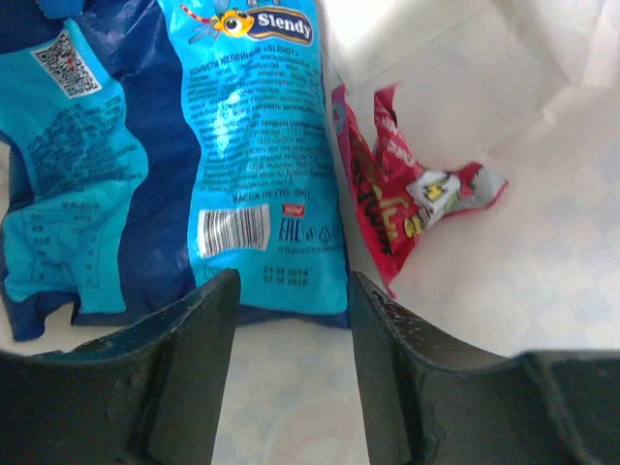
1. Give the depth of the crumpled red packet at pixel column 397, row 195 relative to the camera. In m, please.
Roughly 0.161 m.
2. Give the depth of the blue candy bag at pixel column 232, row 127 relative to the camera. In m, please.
Roughly 0.162 m.
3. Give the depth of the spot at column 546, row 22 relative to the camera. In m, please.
Roughly 0.169 m.
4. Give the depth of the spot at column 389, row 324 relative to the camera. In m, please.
Roughly 0.097 m.
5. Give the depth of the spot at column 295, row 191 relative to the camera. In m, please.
Roughly 0.160 m.
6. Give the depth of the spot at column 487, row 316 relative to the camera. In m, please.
Roughly 0.178 m.
